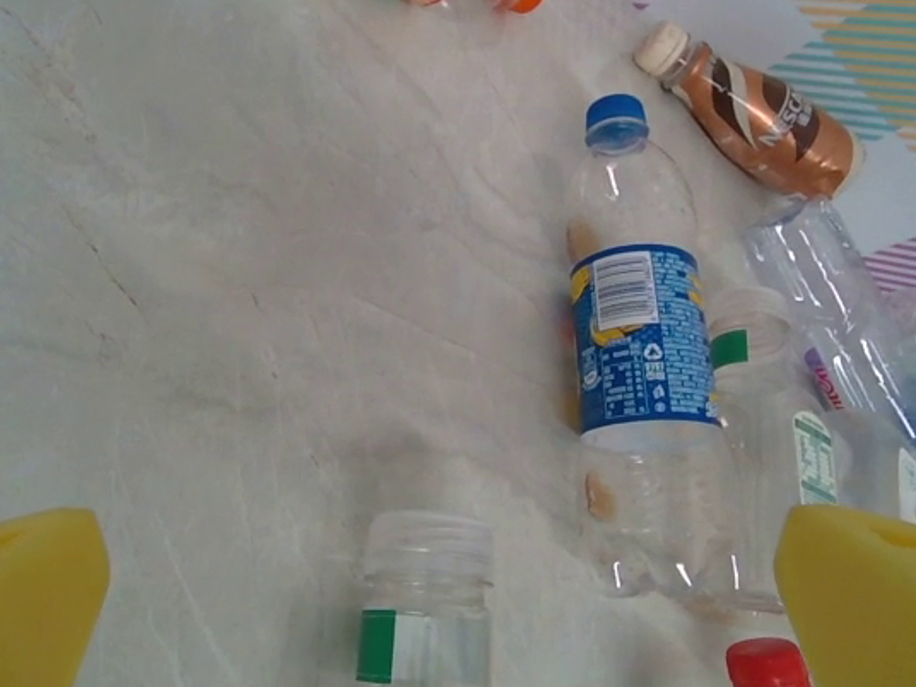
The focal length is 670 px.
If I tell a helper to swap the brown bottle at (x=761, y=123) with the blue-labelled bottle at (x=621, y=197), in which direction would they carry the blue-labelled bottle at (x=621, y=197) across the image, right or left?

right

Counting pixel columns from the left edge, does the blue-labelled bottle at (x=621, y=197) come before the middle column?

no

